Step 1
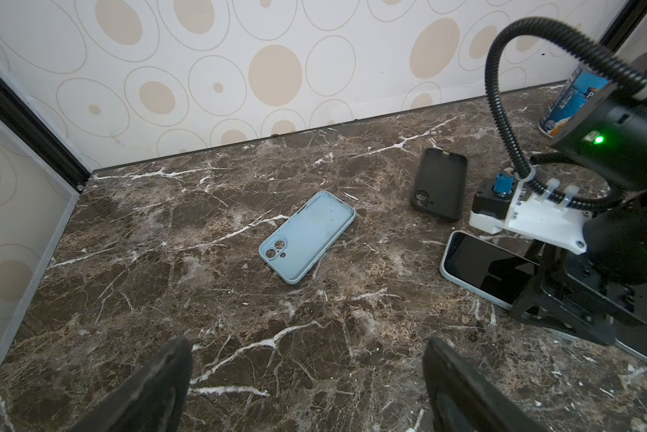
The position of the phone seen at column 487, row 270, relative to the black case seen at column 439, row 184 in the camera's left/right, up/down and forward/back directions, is 1.0 cm to the right, 11.1 cm down and 9.4 cm back.
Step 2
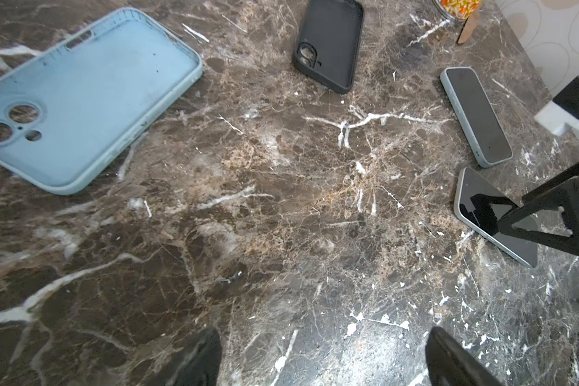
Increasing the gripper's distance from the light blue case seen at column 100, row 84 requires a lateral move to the right.
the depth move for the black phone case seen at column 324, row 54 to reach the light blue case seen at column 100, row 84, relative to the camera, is closer
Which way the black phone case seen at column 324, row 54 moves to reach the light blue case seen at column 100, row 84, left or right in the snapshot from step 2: left.
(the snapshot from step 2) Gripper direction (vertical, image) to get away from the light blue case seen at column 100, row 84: down.
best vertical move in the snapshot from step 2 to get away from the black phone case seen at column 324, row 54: down
